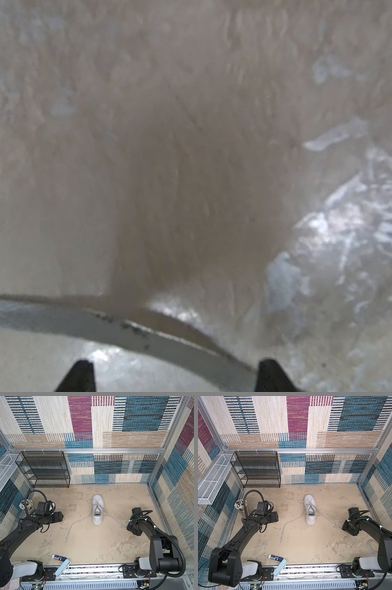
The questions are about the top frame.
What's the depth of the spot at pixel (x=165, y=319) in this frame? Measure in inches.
I'd estimate 4.2 in.
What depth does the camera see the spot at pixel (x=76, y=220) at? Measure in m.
Approximately 0.099 m.
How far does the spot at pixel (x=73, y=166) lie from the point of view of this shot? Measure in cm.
Estimated at 9.5 cm.
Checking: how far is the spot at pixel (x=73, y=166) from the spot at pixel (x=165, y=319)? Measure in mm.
Roughly 47 mm.
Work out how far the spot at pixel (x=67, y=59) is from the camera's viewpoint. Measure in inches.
Depth: 3.4 in.
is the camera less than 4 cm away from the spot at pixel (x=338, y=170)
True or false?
False
